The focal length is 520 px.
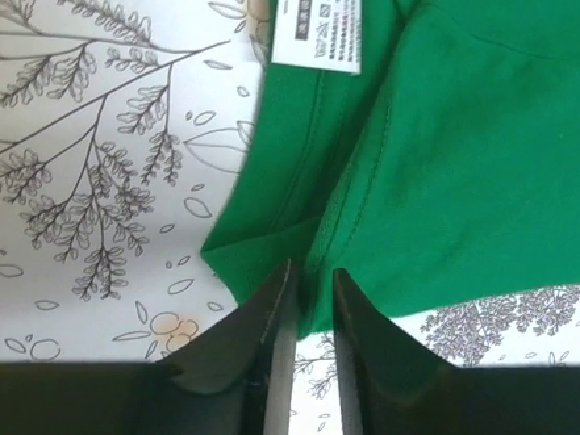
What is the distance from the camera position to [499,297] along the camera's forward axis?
0.230 m

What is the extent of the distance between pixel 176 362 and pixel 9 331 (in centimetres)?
10.4

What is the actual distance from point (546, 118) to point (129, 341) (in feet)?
0.534

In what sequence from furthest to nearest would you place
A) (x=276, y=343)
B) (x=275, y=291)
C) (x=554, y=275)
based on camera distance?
(x=554, y=275)
(x=275, y=291)
(x=276, y=343)

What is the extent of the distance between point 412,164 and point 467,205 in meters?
0.032

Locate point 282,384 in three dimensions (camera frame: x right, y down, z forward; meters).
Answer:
(-0.002, 0.035, 0.109)

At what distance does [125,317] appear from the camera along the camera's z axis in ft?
0.557

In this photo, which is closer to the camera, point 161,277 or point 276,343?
point 276,343

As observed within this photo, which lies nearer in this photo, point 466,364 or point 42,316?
point 42,316

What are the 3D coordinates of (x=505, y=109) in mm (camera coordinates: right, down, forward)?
(74, -37, 173)

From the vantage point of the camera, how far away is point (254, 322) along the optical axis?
0.100 meters

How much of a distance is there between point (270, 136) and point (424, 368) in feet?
0.335

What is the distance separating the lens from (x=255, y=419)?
2.64 inches

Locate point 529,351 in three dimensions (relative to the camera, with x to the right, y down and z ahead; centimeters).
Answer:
(12.0, 6.7, 25.2)

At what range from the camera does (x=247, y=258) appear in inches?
6.64

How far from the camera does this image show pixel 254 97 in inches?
6.25

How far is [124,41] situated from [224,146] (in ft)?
0.134

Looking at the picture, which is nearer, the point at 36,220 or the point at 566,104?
the point at 36,220

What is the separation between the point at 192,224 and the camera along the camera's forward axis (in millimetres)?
166

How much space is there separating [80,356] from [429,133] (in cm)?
13.5

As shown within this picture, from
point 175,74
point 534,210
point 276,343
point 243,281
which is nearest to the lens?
point 276,343

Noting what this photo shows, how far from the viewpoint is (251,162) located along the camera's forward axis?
0.164 metres

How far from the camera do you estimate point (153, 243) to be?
164mm
